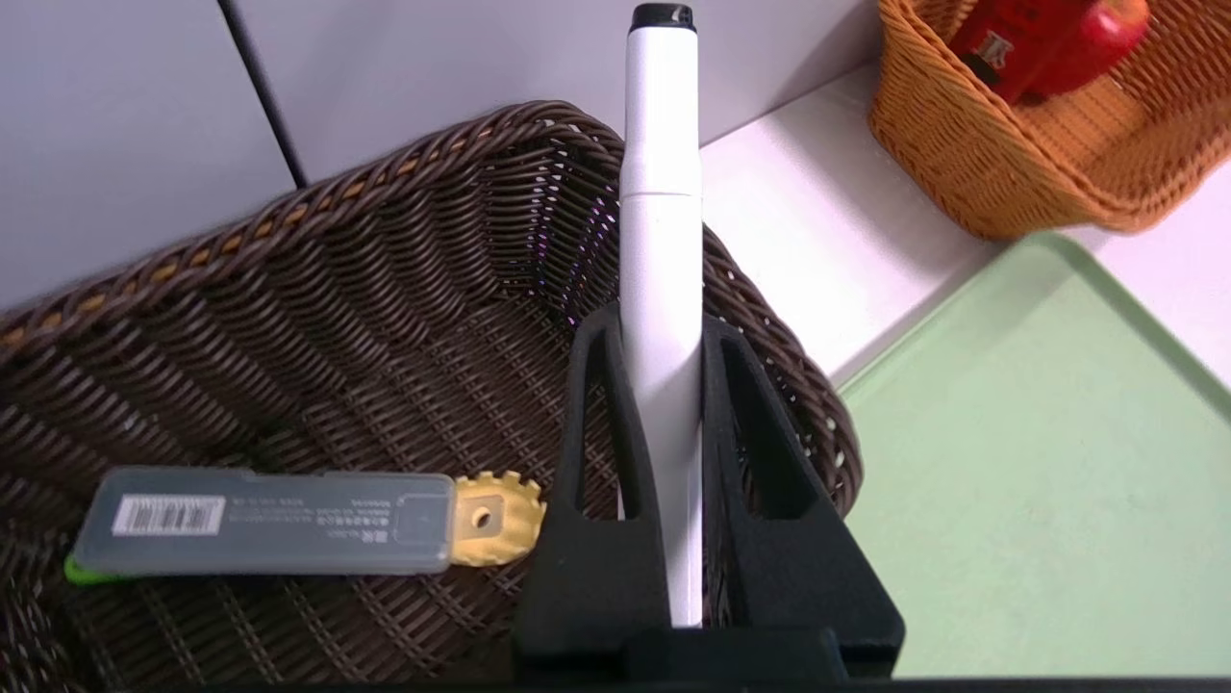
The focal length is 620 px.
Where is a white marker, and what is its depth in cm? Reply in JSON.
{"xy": [661, 221], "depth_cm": 15.5}
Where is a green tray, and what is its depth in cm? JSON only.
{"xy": [1038, 463], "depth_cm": 34.8}
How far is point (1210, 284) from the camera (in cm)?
43.2
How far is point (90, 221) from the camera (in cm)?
17.7
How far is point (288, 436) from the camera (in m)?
0.275
